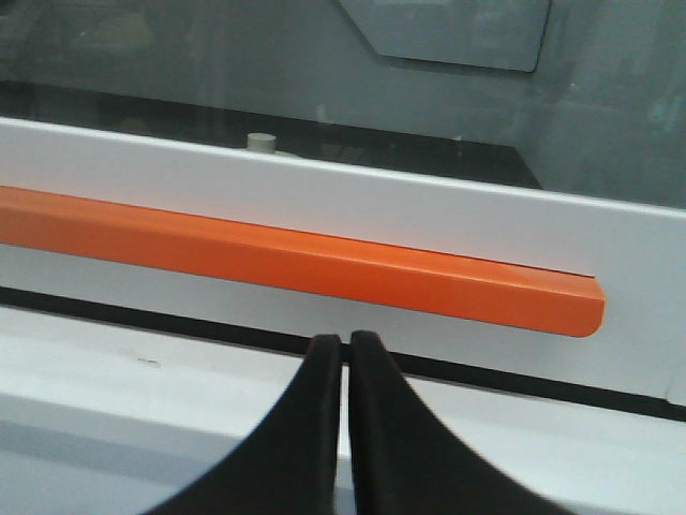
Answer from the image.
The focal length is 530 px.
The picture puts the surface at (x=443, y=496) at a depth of 6.2 cm.
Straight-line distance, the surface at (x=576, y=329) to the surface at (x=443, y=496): 22.9 cm.
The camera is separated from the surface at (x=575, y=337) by 26.6 cm.
